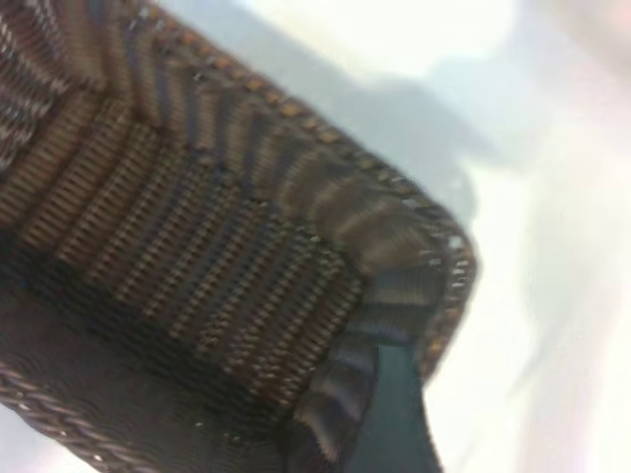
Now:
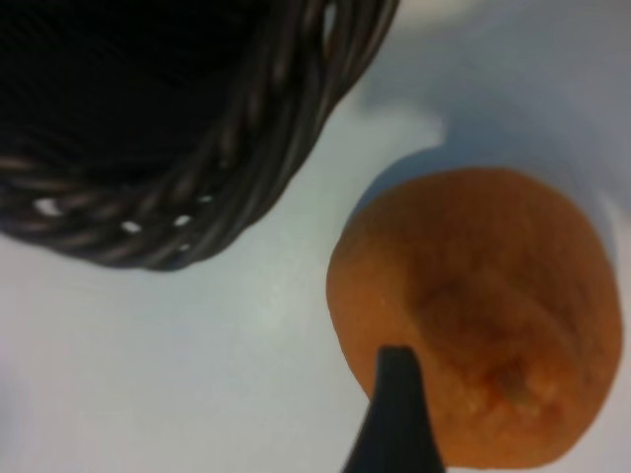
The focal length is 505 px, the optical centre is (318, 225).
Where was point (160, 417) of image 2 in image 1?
out of view
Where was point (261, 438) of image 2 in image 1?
out of view
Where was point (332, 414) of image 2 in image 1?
out of view
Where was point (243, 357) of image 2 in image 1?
out of view
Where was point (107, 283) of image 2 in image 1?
out of view
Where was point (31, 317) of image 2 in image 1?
out of view
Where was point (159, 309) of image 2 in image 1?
out of view
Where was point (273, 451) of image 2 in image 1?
out of view
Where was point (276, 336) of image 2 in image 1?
out of view
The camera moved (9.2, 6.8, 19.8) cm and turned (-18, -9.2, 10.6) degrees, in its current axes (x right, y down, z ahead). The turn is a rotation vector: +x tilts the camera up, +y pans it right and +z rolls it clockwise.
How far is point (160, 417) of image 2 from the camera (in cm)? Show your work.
Same point in image 1: out of view, so can't triangulate
Depth ≈ 19.3 cm
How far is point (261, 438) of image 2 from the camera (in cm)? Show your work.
Same point in image 1: out of view, so can't triangulate
Depth ≈ 19.1 cm
